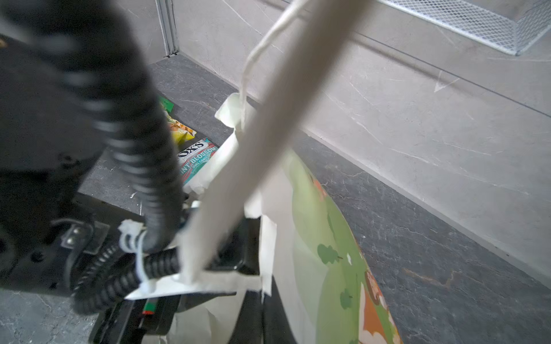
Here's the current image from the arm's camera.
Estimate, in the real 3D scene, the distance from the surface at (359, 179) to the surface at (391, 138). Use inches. 4.4 inches
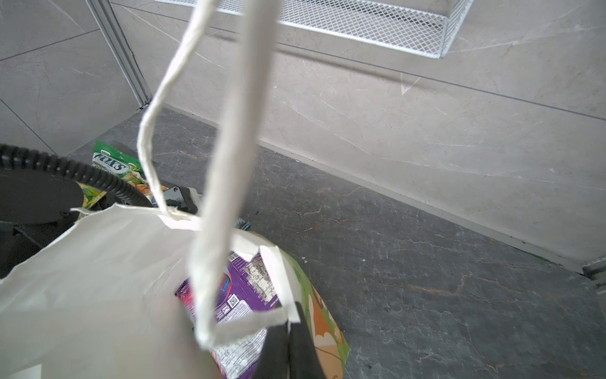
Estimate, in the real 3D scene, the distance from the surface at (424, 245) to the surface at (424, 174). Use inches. 5.4 inches
